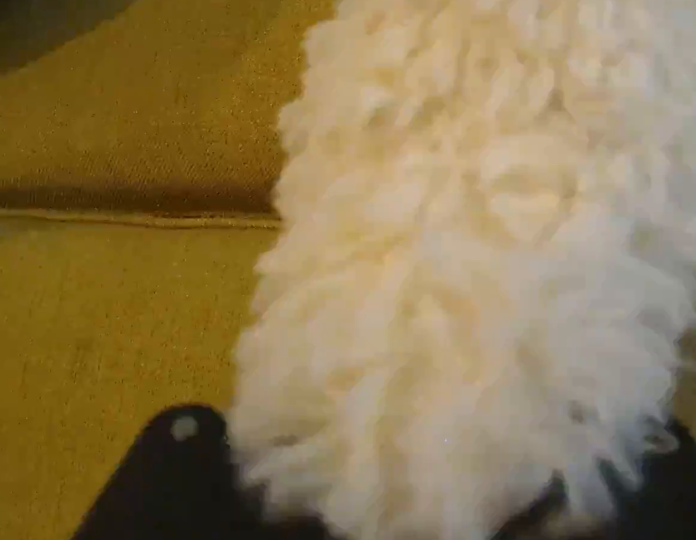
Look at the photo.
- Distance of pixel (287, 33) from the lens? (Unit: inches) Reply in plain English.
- The distance between the lens and pixel (287, 33) is 12in.
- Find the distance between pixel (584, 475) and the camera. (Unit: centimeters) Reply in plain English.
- In camera coordinates, pixel (584, 475) has a depth of 7cm.
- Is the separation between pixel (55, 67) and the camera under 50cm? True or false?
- true
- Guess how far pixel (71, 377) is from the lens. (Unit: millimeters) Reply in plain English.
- Along the camera's viewing axis, pixel (71, 377) is 301mm out.
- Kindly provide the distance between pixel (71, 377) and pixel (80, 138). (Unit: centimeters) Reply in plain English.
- As the crow flies, pixel (71, 377) to pixel (80, 138) is 14cm.
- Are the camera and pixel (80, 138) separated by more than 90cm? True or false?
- false
